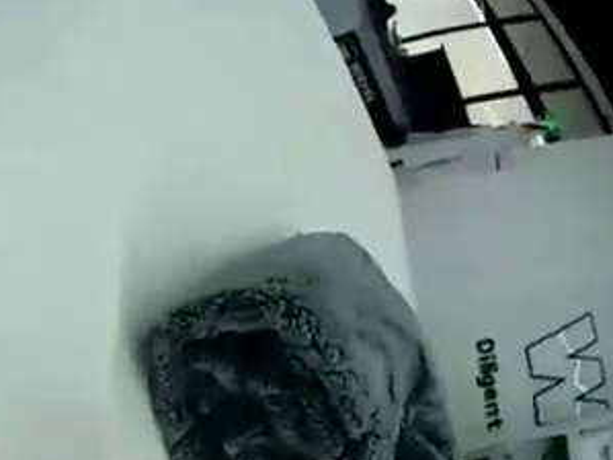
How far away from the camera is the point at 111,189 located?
0.151 meters

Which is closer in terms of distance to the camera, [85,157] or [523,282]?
[85,157]

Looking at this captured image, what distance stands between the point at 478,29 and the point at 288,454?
444.4 cm

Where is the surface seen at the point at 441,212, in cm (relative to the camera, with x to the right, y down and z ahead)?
(82.9, -12.0, 258.4)

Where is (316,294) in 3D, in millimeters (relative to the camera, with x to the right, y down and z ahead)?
(4, 22, 148)

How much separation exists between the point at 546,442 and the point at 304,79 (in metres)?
2.368

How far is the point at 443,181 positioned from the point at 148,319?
2657 millimetres

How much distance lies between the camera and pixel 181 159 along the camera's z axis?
0.660ft

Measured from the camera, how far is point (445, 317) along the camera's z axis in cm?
243.0

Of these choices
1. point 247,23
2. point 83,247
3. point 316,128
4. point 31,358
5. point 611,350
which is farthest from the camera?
point 611,350

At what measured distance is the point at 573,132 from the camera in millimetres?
3033

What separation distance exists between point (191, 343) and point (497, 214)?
2.614m

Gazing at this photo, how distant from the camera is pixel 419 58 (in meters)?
3.593

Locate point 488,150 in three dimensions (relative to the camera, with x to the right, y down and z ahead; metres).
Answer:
(1.047, -0.485, 2.344)

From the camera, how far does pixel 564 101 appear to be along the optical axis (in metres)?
3.139

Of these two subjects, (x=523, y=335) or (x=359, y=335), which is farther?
(x=523, y=335)

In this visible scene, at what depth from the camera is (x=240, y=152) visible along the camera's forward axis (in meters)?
0.265

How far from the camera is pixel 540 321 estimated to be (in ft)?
7.262

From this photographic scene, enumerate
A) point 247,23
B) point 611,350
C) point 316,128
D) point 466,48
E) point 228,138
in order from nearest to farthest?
point 228,138, point 247,23, point 316,128, point 611,350, point 466,48

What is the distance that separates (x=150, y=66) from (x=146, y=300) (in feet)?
0.371

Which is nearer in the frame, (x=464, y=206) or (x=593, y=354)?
(x=593, y=354)

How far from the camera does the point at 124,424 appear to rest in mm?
125

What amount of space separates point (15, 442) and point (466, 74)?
407.4 centimetres
